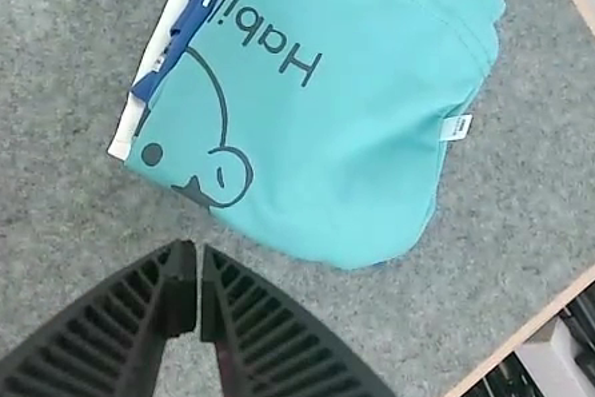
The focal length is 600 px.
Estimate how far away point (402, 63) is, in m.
0.29
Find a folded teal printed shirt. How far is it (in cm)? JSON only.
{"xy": [331, 95], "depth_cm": 29.1}
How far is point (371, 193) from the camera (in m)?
0.28
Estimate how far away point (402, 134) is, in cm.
29.7
